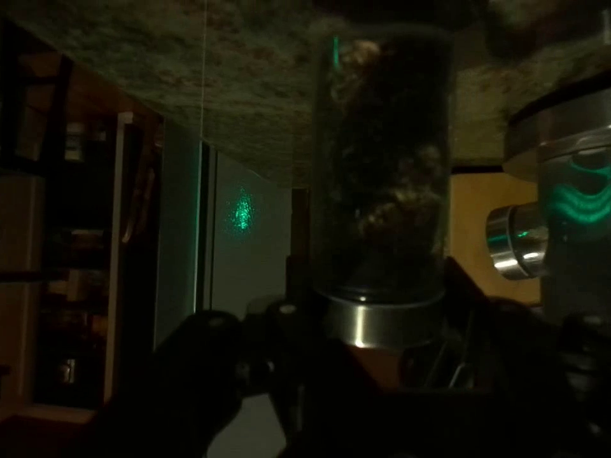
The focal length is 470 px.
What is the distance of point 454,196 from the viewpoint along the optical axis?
0.40 m

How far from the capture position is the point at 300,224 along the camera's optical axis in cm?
52.7

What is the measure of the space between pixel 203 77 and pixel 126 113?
10.761ft

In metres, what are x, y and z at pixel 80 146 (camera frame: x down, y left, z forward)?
(-0.606, 1.652, 3.364)

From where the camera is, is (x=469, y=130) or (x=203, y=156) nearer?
(x=469, y=130)

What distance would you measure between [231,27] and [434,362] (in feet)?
1.04

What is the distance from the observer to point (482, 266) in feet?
1.26

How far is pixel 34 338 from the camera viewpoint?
3.23 meters

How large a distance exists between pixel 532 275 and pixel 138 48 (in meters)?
0.24

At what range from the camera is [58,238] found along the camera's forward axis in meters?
3.33

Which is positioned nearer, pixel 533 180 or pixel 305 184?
pixel 533 180

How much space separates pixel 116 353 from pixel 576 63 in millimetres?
3189

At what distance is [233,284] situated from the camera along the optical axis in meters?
0.57

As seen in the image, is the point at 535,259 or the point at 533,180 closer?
the point at 535,259

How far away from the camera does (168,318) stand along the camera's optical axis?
59.1 centimetres

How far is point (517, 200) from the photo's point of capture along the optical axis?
1.260 ft

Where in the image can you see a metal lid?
(383,325)

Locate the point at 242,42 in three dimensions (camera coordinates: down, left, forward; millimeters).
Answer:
(-72, 25, 180)
